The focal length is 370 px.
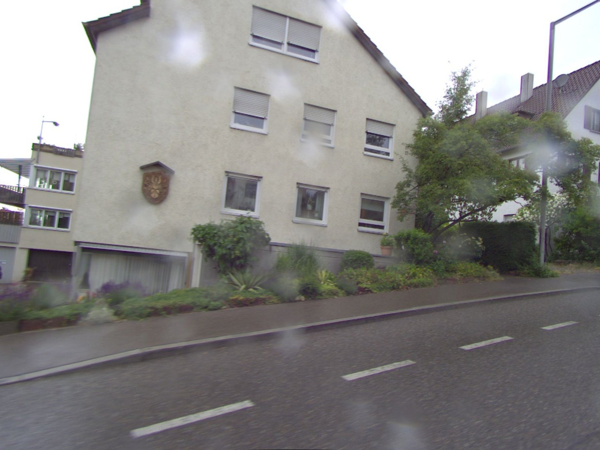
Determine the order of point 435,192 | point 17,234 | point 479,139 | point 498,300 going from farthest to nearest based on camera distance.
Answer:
point 17,234
point 435,192
point 479,139
point 498,300

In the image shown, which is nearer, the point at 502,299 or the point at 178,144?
the point at 502,299

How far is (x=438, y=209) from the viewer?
10.3m

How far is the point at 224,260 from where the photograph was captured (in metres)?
8.57

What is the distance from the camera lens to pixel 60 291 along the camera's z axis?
6.26 metres

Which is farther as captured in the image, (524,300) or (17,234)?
(17,234)

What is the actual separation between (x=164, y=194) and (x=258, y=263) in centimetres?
492

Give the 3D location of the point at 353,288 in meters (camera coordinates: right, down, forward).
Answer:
(1.14, 1.30, 7.85)

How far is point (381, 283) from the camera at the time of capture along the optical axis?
326 inches

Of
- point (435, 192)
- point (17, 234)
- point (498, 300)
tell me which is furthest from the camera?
point (17, 234)

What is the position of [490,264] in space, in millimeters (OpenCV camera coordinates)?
(6391, 1282, 12499)

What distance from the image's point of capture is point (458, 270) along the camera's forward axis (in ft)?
32.8

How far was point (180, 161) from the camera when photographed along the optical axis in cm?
1106

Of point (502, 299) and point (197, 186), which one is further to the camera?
point (197, 186)

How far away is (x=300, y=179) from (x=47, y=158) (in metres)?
21.8

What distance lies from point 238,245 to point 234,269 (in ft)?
2.00

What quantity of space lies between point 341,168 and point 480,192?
15.1 ft

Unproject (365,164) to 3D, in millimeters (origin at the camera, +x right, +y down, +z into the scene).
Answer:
(2322, -2052, 13145)

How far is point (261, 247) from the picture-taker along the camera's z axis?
895 centimetres

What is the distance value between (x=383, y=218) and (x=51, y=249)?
23631 millimetres

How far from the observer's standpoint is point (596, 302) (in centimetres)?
766

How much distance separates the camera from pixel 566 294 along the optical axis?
8.34m

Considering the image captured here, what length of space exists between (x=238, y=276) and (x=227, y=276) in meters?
0.85
